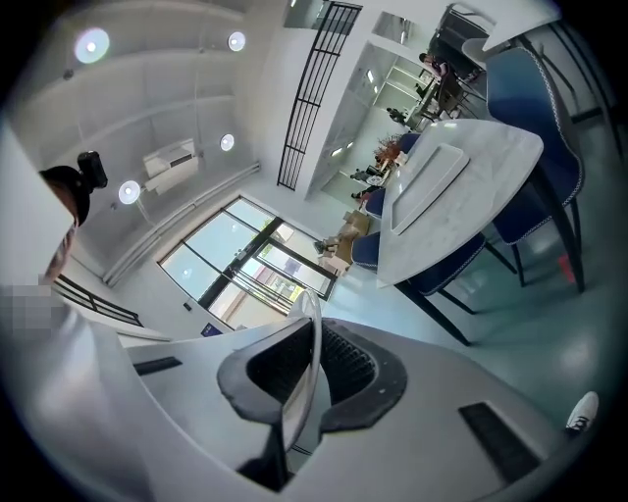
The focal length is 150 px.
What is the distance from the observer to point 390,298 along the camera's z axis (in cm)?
178.9

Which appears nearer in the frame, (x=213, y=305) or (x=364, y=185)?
(x=213, y=305)

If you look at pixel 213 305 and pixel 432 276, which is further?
pixel 213 305

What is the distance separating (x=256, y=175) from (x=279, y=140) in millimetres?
1850

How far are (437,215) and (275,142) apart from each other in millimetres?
5427

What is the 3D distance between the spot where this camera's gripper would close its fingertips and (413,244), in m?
0.46

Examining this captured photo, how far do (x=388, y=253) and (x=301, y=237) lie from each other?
14.286ft

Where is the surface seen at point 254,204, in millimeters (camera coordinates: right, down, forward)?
(-2191, -1478, 4966)

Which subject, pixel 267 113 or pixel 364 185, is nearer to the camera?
pixel 267 113

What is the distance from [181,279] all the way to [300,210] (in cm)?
420.8

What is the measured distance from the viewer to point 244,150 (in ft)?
15.55

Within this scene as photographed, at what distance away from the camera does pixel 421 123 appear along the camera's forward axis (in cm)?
316.9

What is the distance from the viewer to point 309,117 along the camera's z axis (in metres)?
3.42

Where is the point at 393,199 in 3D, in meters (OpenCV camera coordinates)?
(0.484, -0.289, 0.840)

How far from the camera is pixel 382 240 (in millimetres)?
711

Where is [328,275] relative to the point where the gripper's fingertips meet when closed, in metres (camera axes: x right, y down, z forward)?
(0.365, 0.811, 4.209)

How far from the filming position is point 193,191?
3735 mm

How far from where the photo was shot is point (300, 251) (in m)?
4.56

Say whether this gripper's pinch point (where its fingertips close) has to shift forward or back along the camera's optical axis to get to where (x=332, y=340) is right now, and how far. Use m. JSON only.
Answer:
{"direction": "back", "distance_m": 0.021}

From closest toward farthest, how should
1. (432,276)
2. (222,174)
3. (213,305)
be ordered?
(432,276) < (213,305) < (222,174)

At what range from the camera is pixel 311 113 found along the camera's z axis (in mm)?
3318

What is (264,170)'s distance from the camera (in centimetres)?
529.0

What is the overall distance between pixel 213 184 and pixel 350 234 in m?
4.65

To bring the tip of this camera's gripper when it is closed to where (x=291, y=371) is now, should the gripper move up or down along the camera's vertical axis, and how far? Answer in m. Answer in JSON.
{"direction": "down", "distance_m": 0.026}

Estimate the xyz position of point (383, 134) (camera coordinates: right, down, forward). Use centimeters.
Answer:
(257.7, -427.6, 463.6)

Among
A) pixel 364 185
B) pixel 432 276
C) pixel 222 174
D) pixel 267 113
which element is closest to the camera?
pixel 432 276

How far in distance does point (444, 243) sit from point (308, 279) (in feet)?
12.96
